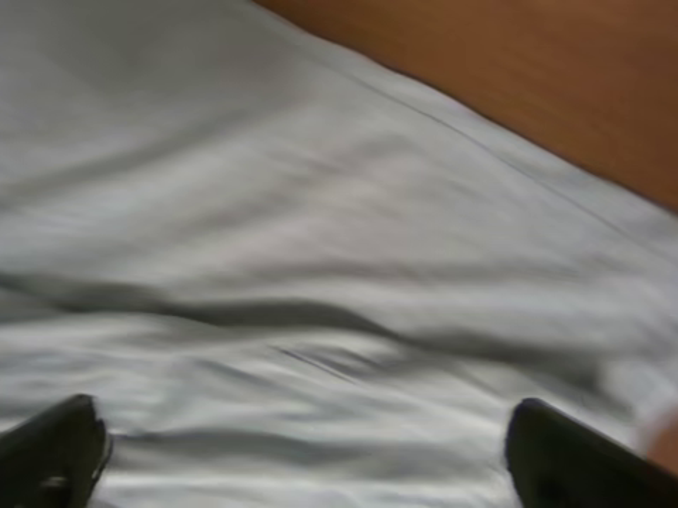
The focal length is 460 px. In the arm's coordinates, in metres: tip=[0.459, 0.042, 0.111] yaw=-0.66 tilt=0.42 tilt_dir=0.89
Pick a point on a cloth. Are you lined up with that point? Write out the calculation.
Cloth: pixel (199, 227)
Where the gripper would land: (302, 326)
Gap right in the image ≈ -0.047 m
Gap up in the image ≈ 0.044 m
Image right, in the arm's axes = (cos(yaw), sin(yaw)) = (cos(-0.66), sin(-0.66)) = (0.790, -0.613)
Image up, in the arm's axes = (-sin(yaw), cos(yaw)) = (0.613, 0.790)
Move = gap right · image right + gap up · image up = -0.047 · (0.790, -0.613) + 0.044 · (0.613, 0.790) = (-0.010, 0.064) m
Goal = tip + move = (0.459, 0.042) + (-0.010, 0.064) = (0.449, 0.106) m
Length of the move = √((-0.010)² + 0.064²) = 0.065 m
Lined up (within 0.02 m)? 0.065 ≥ 0.02, so no
